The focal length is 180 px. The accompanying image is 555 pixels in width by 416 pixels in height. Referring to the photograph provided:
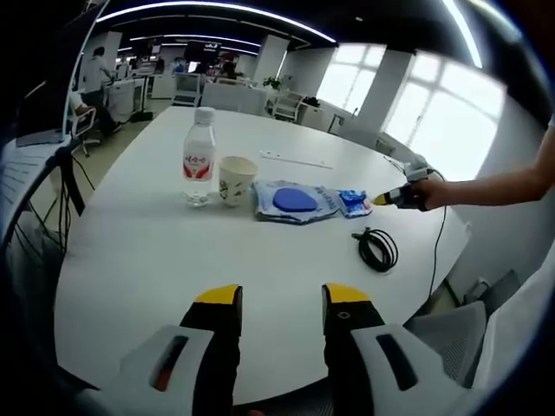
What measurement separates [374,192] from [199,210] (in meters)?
0.613

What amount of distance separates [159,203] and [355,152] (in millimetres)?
1107

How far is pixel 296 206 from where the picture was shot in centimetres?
39.5

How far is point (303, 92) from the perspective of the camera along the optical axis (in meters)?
4.540

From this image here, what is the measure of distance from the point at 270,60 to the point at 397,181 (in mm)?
5664

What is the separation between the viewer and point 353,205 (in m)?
0.483

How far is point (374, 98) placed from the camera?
2515 mm

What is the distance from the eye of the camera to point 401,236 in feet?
1.552

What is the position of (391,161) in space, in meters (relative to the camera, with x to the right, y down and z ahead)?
(1.010, -0.417, 1.459)

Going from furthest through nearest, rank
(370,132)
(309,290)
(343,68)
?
(343,68) > (370,132) > (309,290)

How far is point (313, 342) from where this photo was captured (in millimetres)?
192

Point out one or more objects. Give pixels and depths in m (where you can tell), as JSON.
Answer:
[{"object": "blue lid", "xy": [293, 201], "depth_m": 0.406}, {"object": "water bottle", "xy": [197, 164]}, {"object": "white table", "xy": [156, 260], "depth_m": 0.209}, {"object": "coiled black cable", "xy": [377, 247]}, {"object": "paper cup", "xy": [236, 179], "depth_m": 0.307}, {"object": "thin cable", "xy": [438, 238]}]

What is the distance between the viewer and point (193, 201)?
310 millimetres

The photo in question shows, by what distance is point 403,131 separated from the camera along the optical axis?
2207mm

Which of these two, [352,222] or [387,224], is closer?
[352,222]

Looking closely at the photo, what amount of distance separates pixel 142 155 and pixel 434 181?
76.2 cm

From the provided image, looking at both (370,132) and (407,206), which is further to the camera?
(370,132)

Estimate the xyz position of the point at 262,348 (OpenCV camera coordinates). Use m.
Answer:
(-0.025, 0.171, 0.171)
